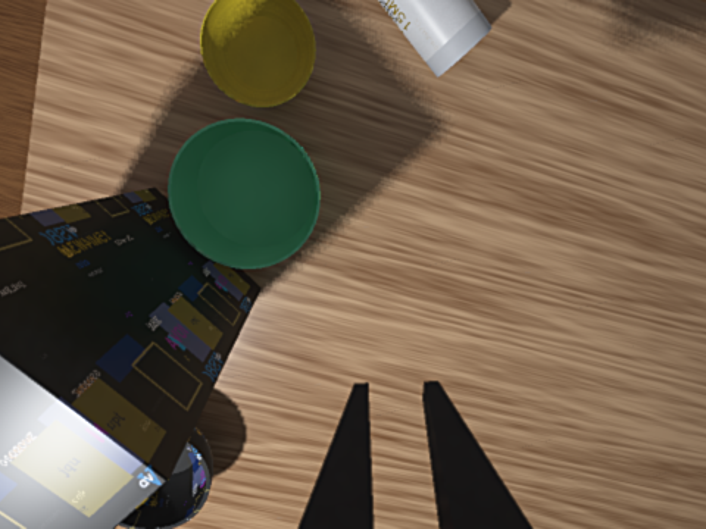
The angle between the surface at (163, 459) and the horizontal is 90 degrees.
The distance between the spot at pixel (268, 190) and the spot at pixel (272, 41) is 12 cm.
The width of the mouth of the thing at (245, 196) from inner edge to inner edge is 11 cm.
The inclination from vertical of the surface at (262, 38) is 90 degrees.
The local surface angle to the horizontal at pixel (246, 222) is 0 degrees.
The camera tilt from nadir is 15 degrees.
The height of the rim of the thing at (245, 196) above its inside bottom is 5 cm.
